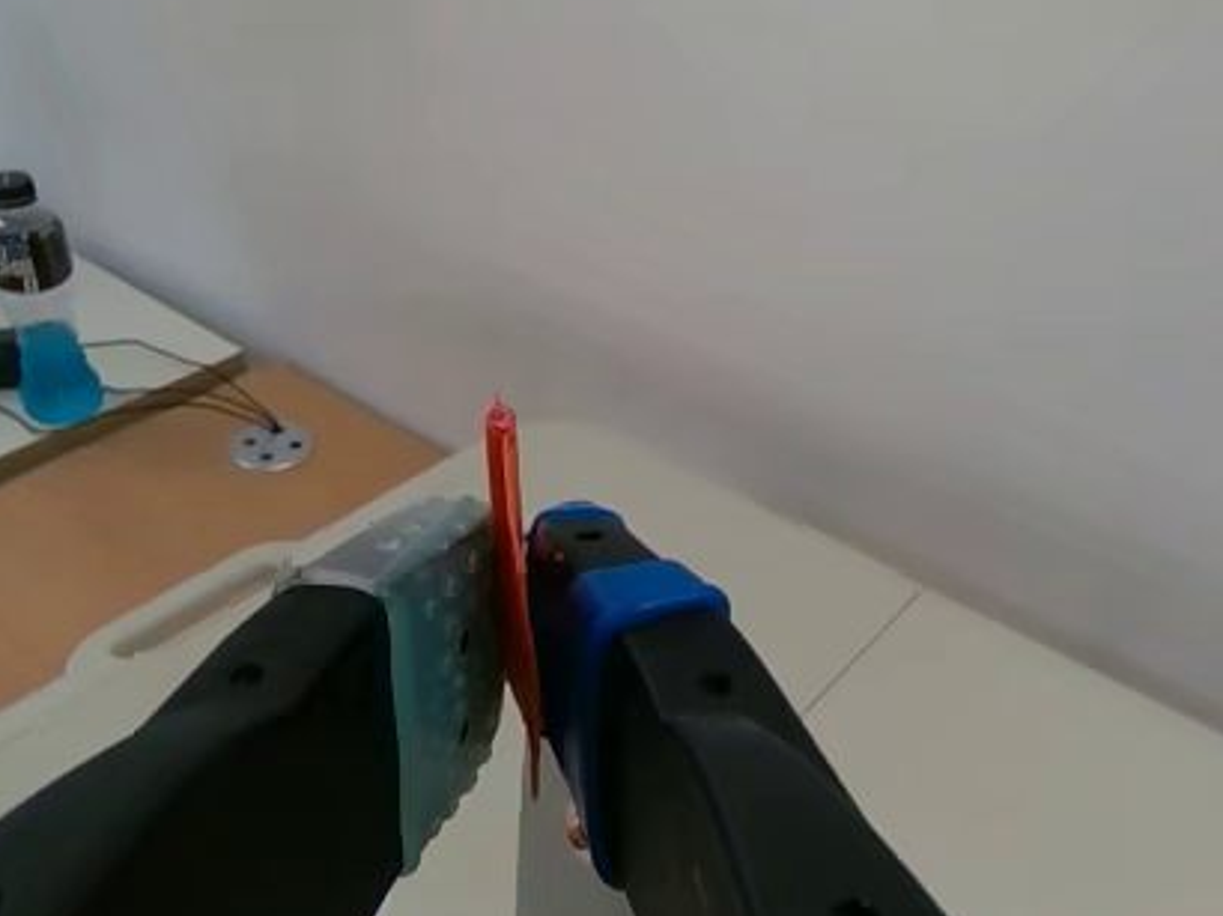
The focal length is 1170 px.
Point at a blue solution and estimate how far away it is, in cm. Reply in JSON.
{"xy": [58, 377], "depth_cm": 105.8}
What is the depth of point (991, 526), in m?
0.759
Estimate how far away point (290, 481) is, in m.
1.036
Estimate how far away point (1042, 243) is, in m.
0.651
